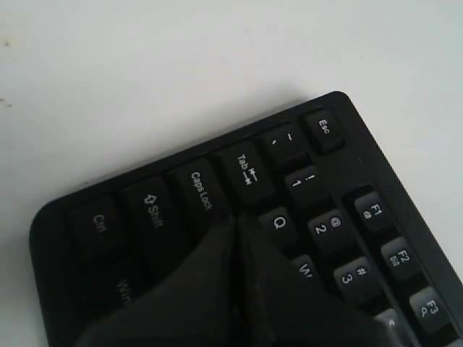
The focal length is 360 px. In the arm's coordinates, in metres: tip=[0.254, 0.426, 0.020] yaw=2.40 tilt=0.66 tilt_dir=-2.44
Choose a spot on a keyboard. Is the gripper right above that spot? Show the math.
Keyboard: pixel (306, 169)
Where the gripper would land: (227, 260)
Gap right in the picture ~ 0.028 m
Gap up in the picture ~ 0.034 m
Picture right, in the arm's axes = (cos(yaw), sin(yaw)) = (cos(2.40), sin(2.40)) = (-0.737, 0.675)
Picture up, in the arm's axes = (-sin(yaw), cos(yaw)) = (-0.675, -0.737)
Move = gap right * picture right + gap up * picture up = 0.028 * (-0.737, 0.675) + 0.034 * (-0.675, -0.737) = (-0.044, -0.006) m
New position = tip + move = (0.254, 0.426) + (-0.044, -0.006) = (0.210, 0.420) m
Length of the move = sqrt((-0.044)**2 + (-0.006)**2) = 0.044 m
Lined up (within 0.02 m)? 0.044 >= 0.02, so no
